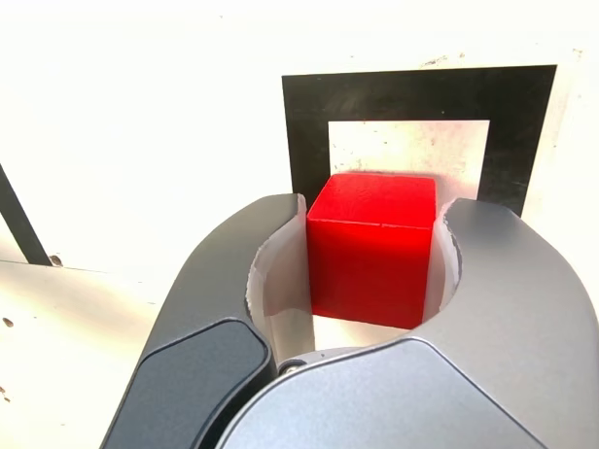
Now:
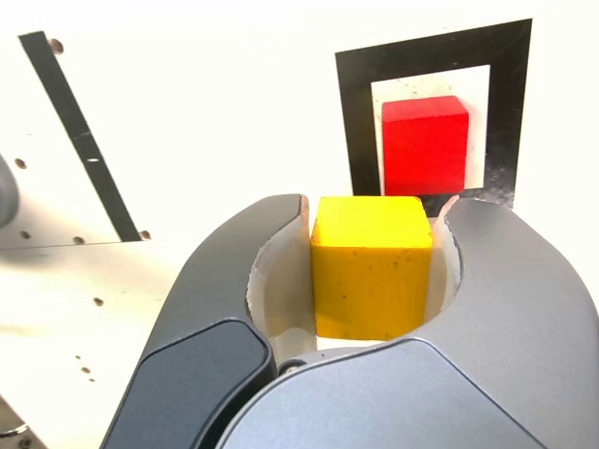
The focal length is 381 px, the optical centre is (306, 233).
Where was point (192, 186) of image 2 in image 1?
[105, 214]
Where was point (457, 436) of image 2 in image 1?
on the gripper
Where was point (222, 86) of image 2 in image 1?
[136, 99]
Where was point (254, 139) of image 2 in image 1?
[177, 171]
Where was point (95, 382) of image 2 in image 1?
[11, 402]
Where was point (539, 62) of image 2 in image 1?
[558, 127]
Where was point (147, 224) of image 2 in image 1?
[56, 249]
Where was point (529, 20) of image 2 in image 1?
[552, 67]
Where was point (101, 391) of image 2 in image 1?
[18, 411]
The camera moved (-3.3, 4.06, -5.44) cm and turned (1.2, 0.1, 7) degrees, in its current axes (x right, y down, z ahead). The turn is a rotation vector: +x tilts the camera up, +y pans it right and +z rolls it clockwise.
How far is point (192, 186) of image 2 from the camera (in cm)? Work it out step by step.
Match in image 1: (105, 214)
Lens distortion: small
Without the rotation = (105, 214) rotated by (-1.2, -0.1, -7) degrees = (104, 247)
Shift in x = 104 - 192 = -88 px
Pixels from centre = 104 - 306 = -202 px
Depth = (focal length * move right - pixels from centre * move ahead) / shift = (381 * (-3.3) - (-202) * (-5.44)) / (-88) = (-1257.3 - 1098.88) / (-88) = -2356.18 / (-88) = 26.8 cm
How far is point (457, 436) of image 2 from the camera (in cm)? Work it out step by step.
Match in image 1: it moves with the camera, so can't triangulate
Estimated depth ≈ 5.0 cm
